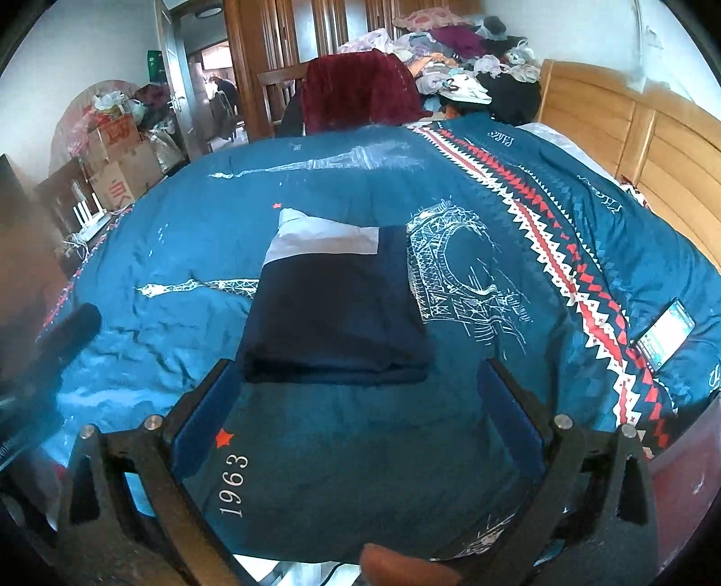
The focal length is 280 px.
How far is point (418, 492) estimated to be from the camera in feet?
0.767

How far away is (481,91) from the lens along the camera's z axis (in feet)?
3.355

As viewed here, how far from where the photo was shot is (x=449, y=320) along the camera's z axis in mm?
379

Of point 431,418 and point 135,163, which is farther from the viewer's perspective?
point 135,163

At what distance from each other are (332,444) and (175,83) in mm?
2584

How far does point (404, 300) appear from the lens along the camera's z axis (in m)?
0.391

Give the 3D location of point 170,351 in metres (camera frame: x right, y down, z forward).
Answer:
(-0.304, 0.102, 0.368)

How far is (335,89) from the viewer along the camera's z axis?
122.5cm

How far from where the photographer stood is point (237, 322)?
1.351 ft

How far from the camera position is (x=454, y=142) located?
89.3 cm

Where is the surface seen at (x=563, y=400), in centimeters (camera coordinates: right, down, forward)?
(25.8, 14.0, 25.6)

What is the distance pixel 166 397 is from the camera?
1.024 feet

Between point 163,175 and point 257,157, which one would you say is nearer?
point 257,157

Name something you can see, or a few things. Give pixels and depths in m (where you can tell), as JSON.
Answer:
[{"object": "phone", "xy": [667, 336]}, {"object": "dark navy garment", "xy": [334, 311], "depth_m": 0.377}, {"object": "blue bedspread", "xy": [343, 451], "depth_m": 0.276}]

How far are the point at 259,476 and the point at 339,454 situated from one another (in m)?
0.099

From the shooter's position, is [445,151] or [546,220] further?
[445,151]

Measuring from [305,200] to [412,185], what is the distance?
271 mm

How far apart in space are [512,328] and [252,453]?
37.6 cm
